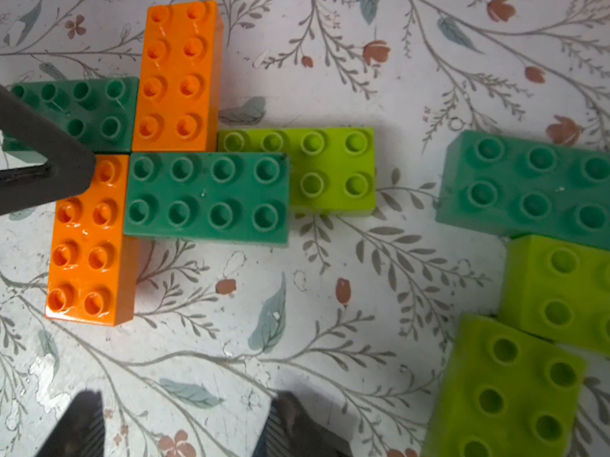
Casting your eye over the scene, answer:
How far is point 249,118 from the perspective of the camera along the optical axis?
201 mm

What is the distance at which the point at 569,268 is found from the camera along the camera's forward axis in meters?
0.174

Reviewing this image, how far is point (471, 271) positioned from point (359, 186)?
2.12 inches

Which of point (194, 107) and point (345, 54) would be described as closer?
point (194, 107)

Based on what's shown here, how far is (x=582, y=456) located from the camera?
186mm

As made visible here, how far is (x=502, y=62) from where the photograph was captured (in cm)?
20.5

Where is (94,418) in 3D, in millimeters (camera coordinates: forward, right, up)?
(90, -47, -40)

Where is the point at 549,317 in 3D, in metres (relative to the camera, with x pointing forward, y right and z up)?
(0.173, 0.077, -0.026)

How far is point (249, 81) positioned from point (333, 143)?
0.187 ft

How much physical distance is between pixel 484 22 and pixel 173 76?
0.139 metres

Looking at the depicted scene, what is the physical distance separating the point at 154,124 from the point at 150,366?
0.333 feet

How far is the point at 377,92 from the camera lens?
0.666 feet

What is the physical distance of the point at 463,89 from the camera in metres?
0.204

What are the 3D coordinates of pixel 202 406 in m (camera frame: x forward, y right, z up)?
(0.184, -0.045, -0.071)

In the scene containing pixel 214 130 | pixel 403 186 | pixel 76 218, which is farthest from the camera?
pixel 403 186

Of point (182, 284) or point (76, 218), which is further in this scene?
point (182, 284)

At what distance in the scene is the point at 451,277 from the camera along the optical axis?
0.193 m

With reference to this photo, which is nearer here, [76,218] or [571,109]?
[76,218]

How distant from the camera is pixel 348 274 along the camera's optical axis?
7.55 inches

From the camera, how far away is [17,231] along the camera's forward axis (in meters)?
0.191

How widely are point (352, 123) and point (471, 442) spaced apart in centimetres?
11.8

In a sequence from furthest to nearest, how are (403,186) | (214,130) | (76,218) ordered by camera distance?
(403,186) → (214,130) → (76,218)

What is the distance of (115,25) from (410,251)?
18.3cm
